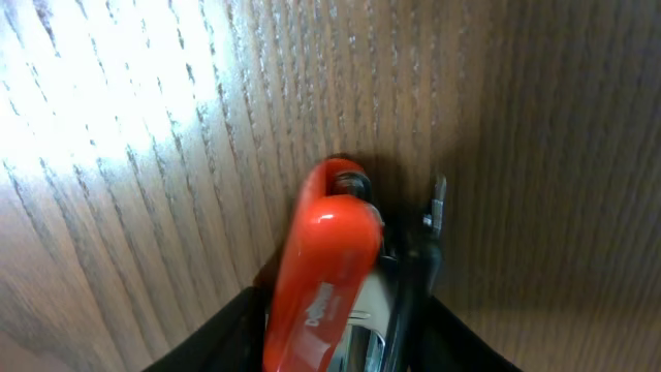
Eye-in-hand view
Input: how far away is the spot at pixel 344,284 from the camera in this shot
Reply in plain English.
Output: Along the camera's viewing axis, the spot at pixel 344,284 is 6.8 cm out.
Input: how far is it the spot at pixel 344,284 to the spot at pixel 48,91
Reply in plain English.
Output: The distance separating the spot at pixel 344,284 and the spot at pixel 48,91 is roughly 7.6 cm.
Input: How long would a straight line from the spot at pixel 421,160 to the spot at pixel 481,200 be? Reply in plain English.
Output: The actual distance between the spot at pixel 421,160 and the spot at pixel 481,200 is close to 2.0 cm.
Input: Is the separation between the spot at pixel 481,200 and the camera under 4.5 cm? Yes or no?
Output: no
